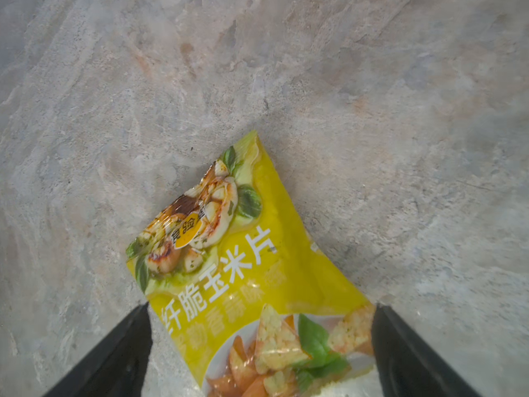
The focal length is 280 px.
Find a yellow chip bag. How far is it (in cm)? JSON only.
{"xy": [263, 313], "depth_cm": 14.7}
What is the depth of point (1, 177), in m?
0.283
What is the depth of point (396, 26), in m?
0.172
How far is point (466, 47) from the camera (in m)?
0.160
